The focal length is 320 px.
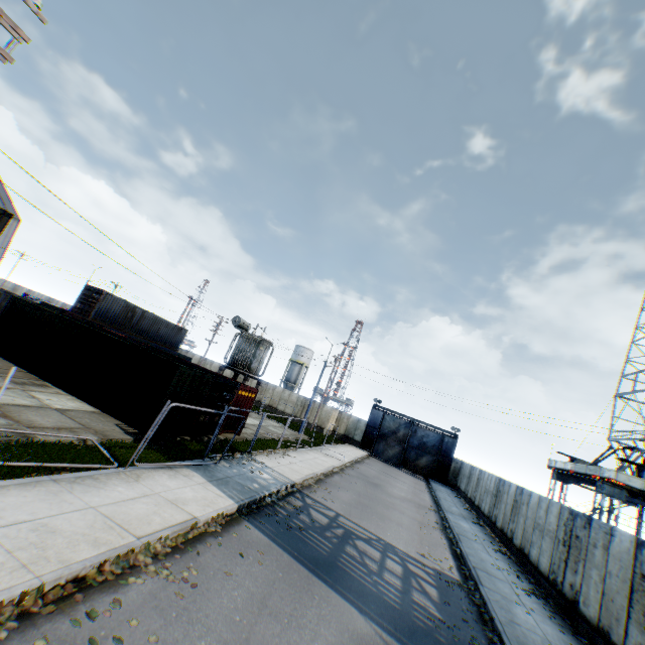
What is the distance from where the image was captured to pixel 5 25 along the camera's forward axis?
695 cm

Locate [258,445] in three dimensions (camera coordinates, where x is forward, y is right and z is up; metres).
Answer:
(19.11, -3.79, -7.32)

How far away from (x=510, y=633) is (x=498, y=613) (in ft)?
3.21

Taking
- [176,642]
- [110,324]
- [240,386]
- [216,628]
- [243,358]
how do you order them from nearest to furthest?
[176,642] < [216,628] < [240,386] < [243,358] < [110,324]

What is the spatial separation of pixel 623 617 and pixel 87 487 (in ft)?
46.3

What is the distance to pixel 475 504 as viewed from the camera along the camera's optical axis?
88.3 ft

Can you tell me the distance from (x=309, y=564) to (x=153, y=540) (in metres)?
4.00

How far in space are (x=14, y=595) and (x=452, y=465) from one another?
4245 centimetres

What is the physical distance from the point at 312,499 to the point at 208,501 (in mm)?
5998

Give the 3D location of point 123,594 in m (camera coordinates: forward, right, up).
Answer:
(5.14, -3.17, -4.33)

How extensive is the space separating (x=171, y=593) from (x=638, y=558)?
460 inches

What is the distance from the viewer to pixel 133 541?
6168 mm

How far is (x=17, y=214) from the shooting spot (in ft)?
142

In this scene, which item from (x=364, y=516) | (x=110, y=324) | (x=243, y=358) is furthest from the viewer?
(x=110, y=324)

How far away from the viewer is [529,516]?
16.0m

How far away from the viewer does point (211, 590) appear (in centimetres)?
600

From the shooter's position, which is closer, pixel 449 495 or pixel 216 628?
pixel 216 628

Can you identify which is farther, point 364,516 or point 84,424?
point 364,516

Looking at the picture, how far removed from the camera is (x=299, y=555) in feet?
28.1

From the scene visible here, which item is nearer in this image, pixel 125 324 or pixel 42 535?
pixel 42 535

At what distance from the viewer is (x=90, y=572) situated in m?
5.23

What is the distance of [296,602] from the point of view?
6.61m

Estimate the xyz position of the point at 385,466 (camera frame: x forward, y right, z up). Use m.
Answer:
(36.03, 7.04, -16.05)
